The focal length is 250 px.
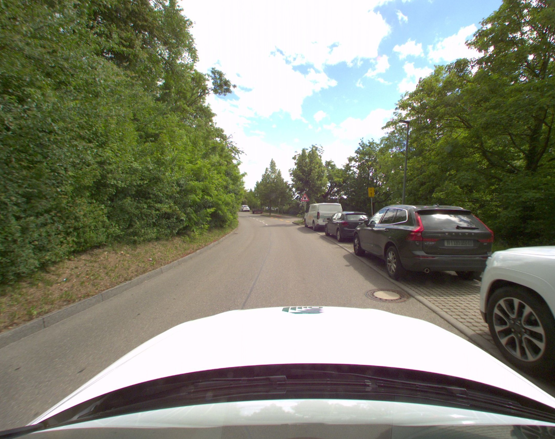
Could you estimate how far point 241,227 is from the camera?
23101 millimetres

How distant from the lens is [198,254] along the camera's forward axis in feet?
31.1

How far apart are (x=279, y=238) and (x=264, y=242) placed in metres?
1.55

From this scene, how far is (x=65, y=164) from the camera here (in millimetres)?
5344

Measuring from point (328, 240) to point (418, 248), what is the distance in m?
8.25

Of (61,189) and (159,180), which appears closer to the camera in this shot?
(61,189)

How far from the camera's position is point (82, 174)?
17.5 feet

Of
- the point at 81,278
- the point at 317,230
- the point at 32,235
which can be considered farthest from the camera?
the point at 317,230

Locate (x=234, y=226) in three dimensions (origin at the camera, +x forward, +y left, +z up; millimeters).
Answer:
(20416, 3286, -574)

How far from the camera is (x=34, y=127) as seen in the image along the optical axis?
3843 millimetres

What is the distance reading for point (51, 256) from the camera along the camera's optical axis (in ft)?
15.4

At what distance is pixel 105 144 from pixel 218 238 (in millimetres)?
7090

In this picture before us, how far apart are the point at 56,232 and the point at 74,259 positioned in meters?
0.76

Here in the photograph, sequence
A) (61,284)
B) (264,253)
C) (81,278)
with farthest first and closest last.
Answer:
1. (264,253)
2. (81,278)
3. (61,284)

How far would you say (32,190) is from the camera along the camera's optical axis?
14.2ft

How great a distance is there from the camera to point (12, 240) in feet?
13.3

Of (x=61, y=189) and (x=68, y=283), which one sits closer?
(x=68, y=283)

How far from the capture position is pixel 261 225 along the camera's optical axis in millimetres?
25318

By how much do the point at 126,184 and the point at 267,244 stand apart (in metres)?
6.43

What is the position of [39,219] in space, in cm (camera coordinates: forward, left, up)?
(422, 364, 0)

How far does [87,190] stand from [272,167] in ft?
126

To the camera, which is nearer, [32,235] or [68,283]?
[32,235]

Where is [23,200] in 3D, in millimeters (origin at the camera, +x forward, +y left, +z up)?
(4213, 3870, 291)
